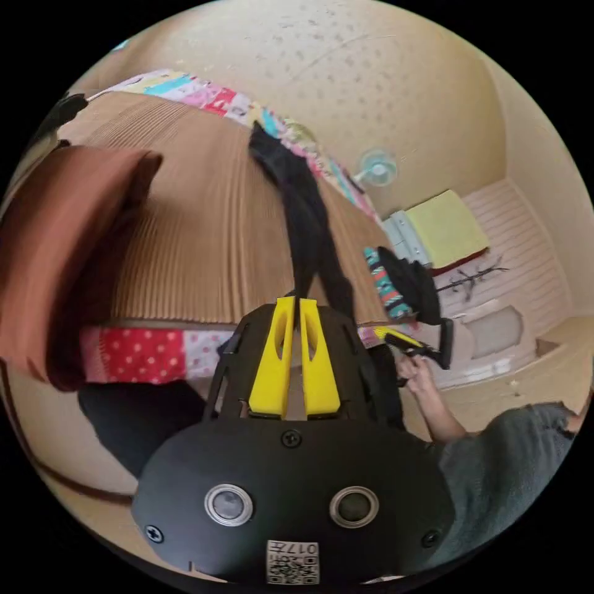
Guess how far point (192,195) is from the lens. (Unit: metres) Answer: ~0.284 metres.
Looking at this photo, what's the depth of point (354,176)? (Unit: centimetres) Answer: ~159.2 centimetres.
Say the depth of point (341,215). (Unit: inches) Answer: ~33.2 inches.
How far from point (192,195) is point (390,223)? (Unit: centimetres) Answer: ~280.2 centimetres.
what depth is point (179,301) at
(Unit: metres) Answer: ~0.218 metres.
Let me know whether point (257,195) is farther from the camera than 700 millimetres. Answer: No.
